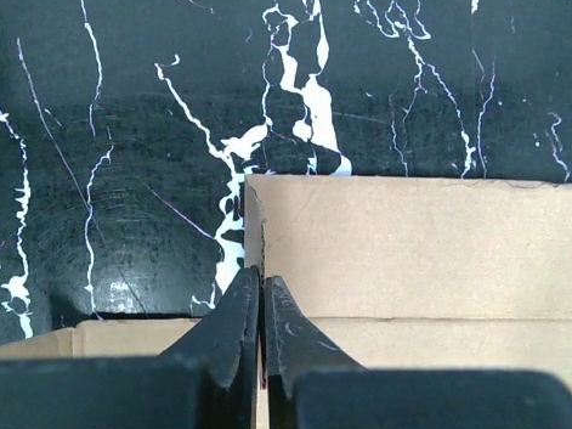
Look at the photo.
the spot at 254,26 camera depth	19.1 centimetres
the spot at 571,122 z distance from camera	20.3 centimetres
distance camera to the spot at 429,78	19.7 centimetres
